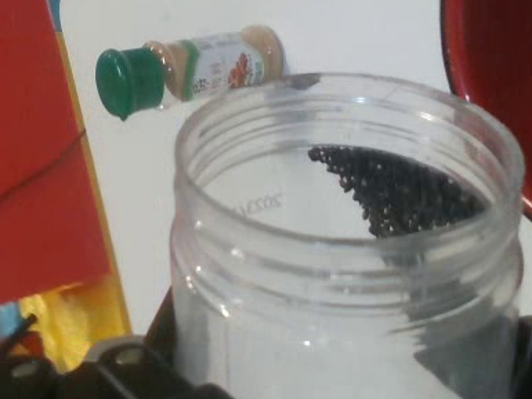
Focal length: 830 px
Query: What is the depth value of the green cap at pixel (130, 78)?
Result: Its depth is about 0.422m.
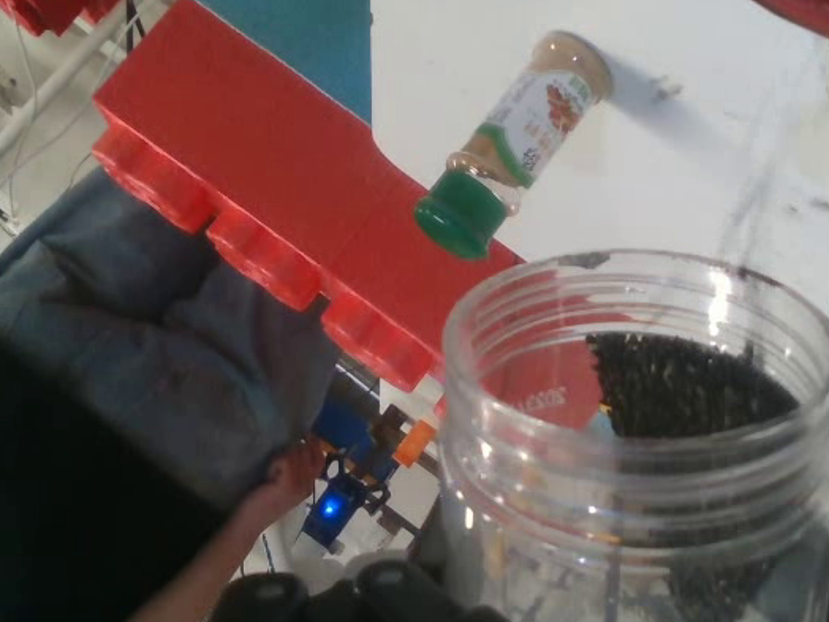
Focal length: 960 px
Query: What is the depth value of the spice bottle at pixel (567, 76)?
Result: Its depth is about 0.403m.
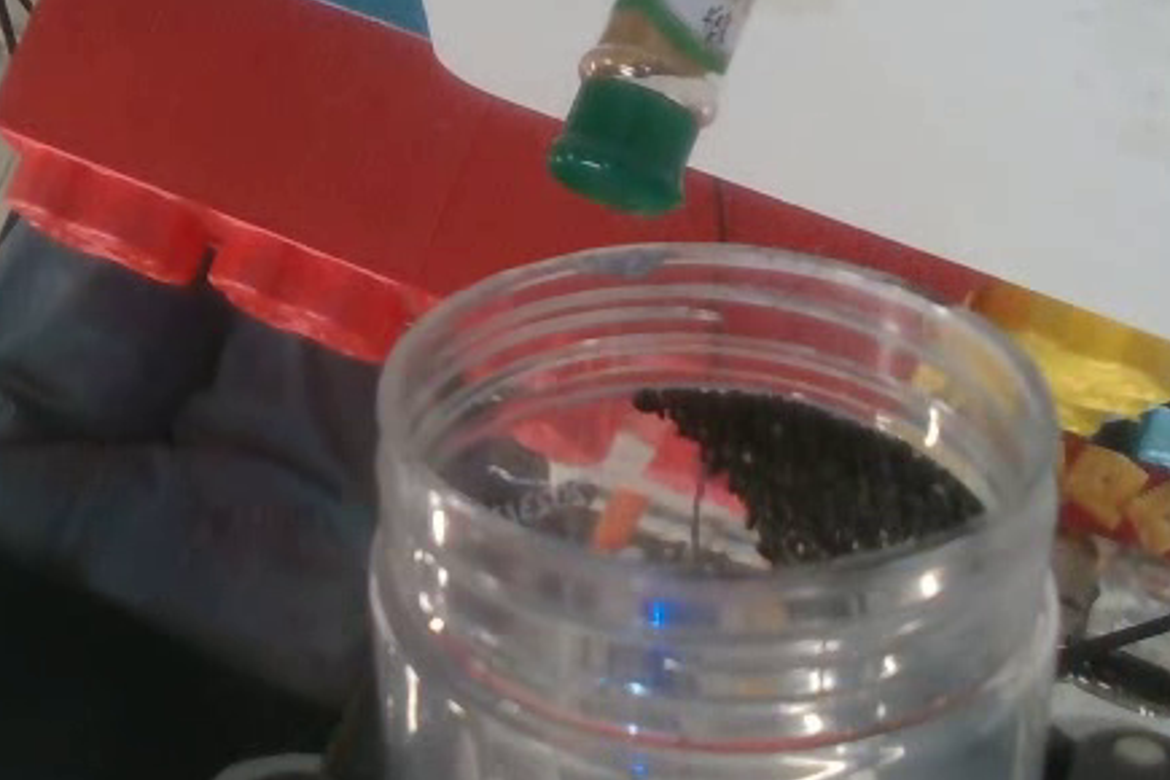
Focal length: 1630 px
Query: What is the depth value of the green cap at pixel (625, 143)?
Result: Its depth is about 0.406m.
